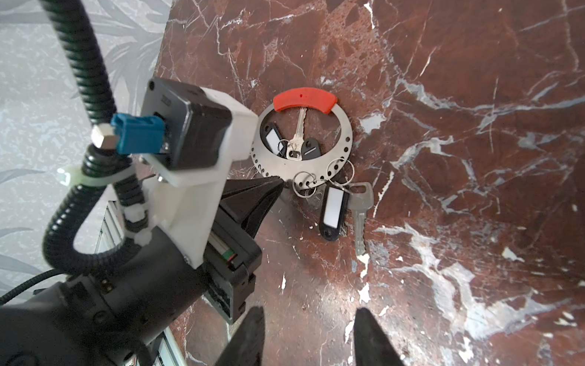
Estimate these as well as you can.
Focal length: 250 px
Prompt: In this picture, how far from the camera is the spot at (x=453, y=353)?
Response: 0.147 m

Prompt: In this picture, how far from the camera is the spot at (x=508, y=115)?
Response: 0.140 m

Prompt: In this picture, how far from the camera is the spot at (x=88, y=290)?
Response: 0.138 m

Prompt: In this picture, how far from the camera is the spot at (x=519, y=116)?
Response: 0.137 m

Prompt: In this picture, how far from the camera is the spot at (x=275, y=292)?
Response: 0.247 m

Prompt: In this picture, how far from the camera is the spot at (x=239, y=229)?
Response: 0.167 m

